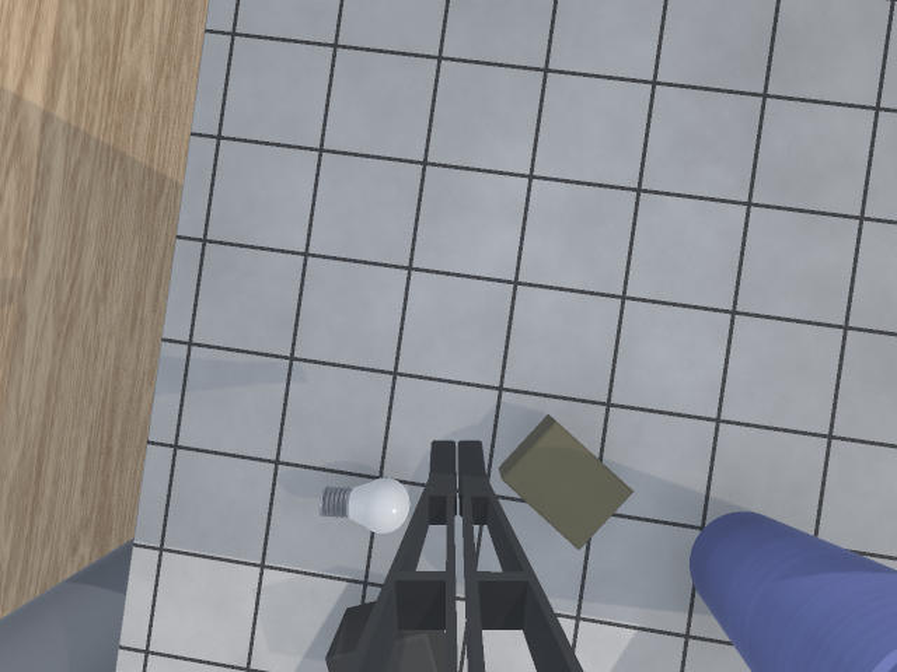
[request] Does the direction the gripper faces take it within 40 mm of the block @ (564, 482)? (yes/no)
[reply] No
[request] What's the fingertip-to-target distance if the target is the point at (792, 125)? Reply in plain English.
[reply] The gap is 229 mm.
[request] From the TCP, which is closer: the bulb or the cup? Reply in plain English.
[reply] The bulb is the nearer one.
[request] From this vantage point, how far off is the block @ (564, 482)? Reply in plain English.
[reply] The depth is 180 mm.
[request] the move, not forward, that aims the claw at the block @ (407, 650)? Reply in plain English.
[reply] Translate 20 mm left and 96 mm down.
